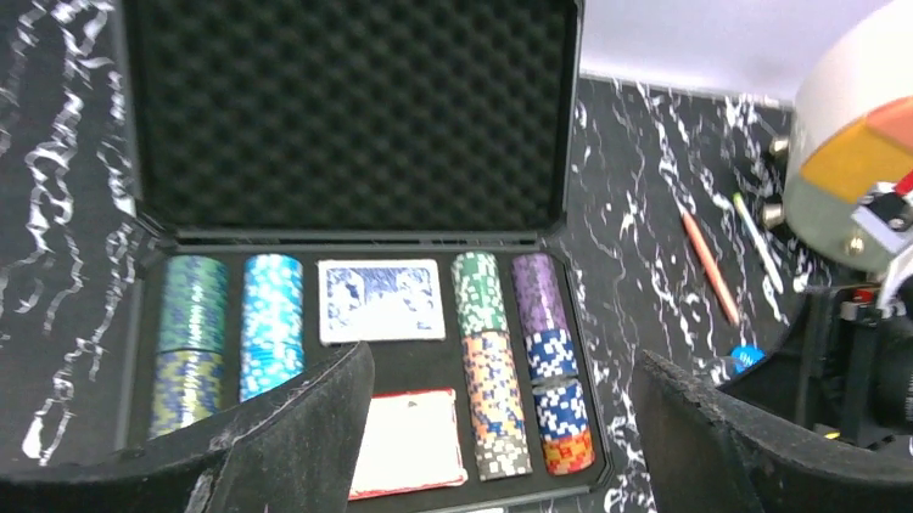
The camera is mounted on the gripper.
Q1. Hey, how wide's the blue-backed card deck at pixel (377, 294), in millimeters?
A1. 90 mm

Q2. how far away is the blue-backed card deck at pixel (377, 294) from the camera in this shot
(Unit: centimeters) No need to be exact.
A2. 40 cm

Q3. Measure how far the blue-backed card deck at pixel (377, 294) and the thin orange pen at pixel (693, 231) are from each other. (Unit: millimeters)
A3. 370 mm

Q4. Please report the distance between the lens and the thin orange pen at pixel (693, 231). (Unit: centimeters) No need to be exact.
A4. 59 cm

